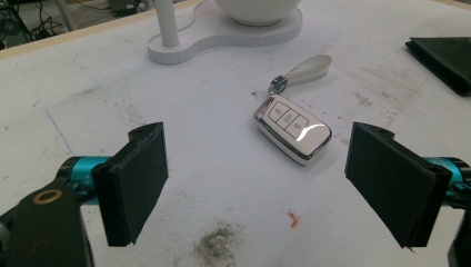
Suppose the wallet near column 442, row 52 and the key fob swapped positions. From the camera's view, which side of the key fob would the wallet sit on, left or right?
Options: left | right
left
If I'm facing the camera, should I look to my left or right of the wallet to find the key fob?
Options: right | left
right
